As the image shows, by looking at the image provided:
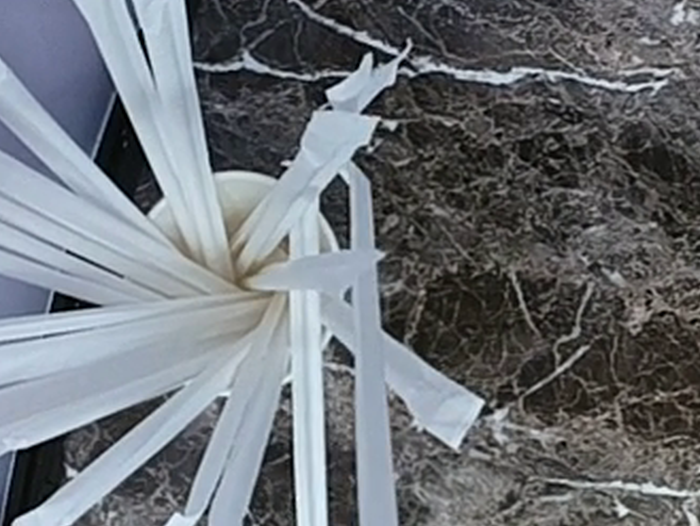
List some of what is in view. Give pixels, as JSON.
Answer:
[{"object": "wrapped straw", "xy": [373, 435]}]

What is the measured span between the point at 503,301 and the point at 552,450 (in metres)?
0.09

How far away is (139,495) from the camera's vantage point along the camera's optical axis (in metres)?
0.39

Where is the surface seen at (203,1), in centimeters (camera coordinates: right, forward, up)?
(-8.9, 41.2, 15.6)

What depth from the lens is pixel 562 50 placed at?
0.40 meters

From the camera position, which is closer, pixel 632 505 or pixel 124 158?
pixel 632 505

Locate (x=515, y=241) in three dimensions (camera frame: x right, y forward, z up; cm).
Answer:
(9.0, 38.8, 1.1)

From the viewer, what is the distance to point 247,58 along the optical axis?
0.41m

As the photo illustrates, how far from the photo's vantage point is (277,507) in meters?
0.38

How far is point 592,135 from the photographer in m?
0.39

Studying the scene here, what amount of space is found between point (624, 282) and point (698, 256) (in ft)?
0.16

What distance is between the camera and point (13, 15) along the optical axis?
12.39 inches

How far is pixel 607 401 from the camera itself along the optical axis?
37.7 cm

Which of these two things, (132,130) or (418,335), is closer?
(418,335)

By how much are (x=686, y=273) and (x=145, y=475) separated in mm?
323

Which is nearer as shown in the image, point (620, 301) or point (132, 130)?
point (620, 301)

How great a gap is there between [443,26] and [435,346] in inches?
7.10

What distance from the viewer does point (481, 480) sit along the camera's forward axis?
37.6cm
